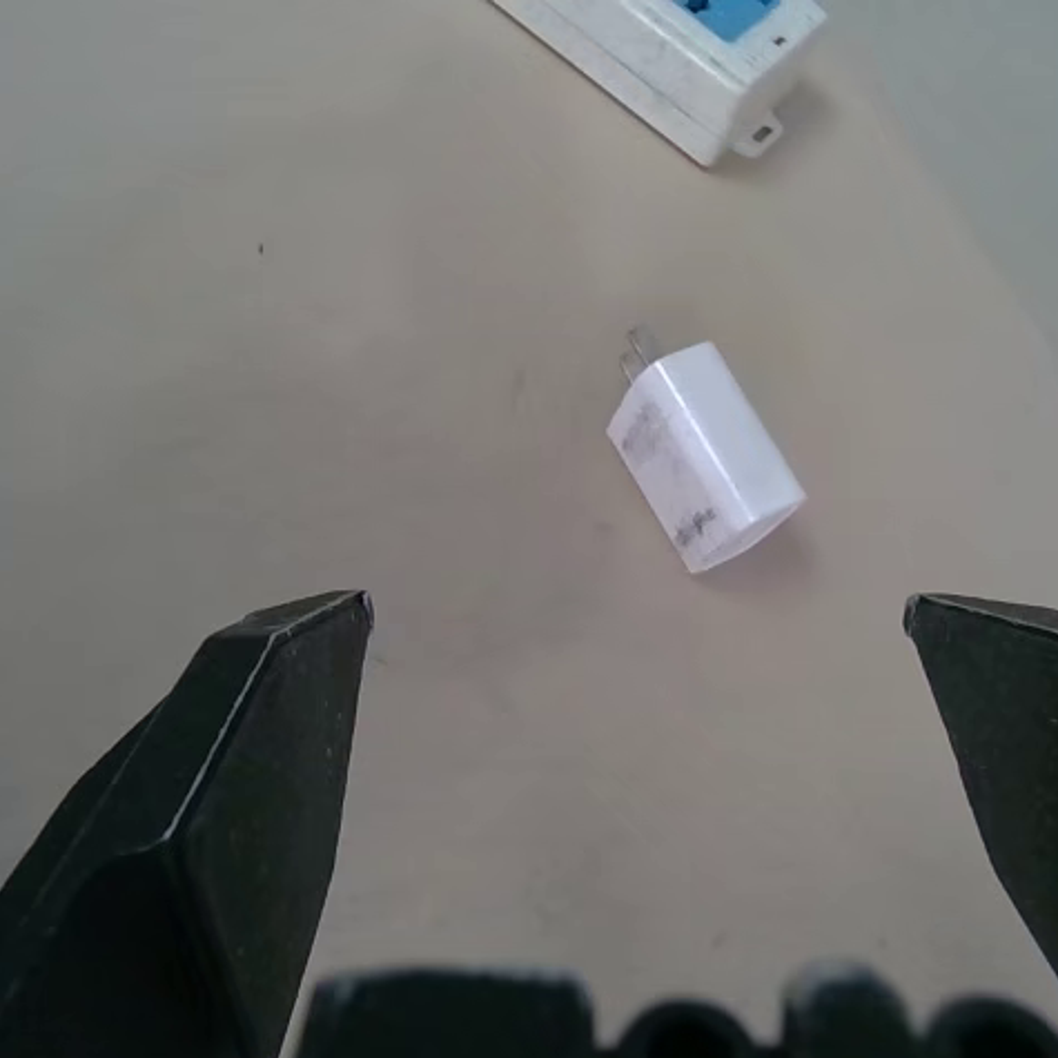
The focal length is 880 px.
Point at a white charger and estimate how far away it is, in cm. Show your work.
Location: (700, 455)
Endpoints: (633, 474), (749, 404)
Size in the image = sqrt((749 - 633)**2 + (474 - 404)**2) = 135 px
Real size ~ 3.5 cm
Distance from the camera = focal length * real size / size in the image = 880 * 3.5 / 135 = 22.8 cm
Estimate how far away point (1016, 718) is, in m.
0.081
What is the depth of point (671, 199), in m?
0.273
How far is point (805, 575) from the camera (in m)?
0.233
